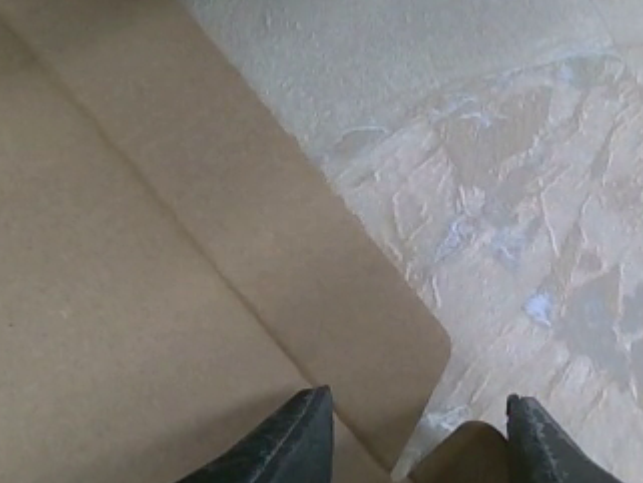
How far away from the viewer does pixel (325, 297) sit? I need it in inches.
6.4 inches.
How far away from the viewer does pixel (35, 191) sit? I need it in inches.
5.9 inches.
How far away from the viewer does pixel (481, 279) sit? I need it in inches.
7.0 inches.
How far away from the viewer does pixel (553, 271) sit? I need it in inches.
7.3 inches.
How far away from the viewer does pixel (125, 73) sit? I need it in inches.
6.4 inches.
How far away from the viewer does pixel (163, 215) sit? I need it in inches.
6.2 inches.
